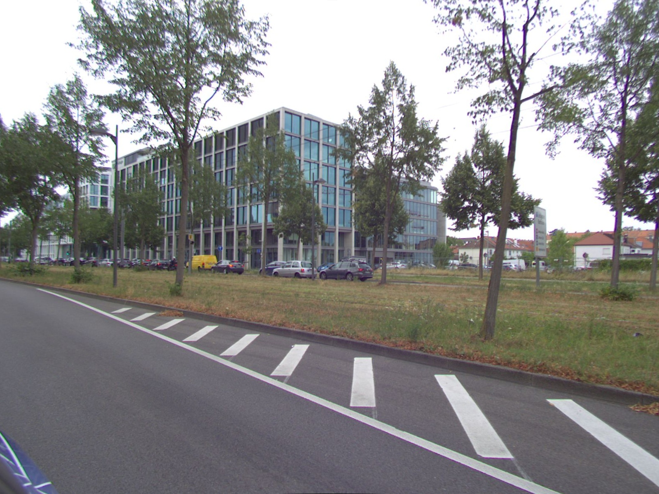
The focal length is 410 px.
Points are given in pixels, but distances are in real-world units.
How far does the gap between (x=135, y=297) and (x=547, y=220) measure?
77.9 feet

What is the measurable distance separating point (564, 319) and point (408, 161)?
41.3ft

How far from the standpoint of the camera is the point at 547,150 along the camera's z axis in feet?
52.6

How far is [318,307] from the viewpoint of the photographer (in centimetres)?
1047

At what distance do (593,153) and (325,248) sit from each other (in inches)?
2265

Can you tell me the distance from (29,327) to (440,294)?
42.7 feet

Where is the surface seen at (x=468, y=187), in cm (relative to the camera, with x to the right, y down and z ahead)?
(974, -403, 2861)

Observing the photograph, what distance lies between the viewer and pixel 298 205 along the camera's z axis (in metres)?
26.9

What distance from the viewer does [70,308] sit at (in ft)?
38.5

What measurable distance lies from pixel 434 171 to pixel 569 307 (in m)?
11.3

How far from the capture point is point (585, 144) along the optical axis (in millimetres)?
16710

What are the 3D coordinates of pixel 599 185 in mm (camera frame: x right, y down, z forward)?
(16836, -3760, 25338)

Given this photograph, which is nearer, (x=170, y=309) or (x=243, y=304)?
(x=170, y=309)

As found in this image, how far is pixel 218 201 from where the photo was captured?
36.6 meters

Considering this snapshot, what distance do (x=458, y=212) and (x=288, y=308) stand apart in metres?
23.2

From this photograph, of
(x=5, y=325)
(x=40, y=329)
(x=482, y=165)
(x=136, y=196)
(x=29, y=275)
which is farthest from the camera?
(x=136, y=196)

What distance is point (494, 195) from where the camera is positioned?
29101 millimetres

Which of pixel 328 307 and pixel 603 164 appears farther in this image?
pixel 603 164

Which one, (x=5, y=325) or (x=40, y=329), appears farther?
(x=5, y=325)

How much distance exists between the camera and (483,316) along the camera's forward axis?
878 centimetres

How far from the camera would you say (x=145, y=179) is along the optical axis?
40931 millimetres

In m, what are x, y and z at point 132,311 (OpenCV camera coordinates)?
(-5.24, 1.66, 11.01)

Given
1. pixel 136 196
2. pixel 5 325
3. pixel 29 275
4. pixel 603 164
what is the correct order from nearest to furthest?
pixel 5 325, pixel 29 275, pixel 603 164, pixel 136 196
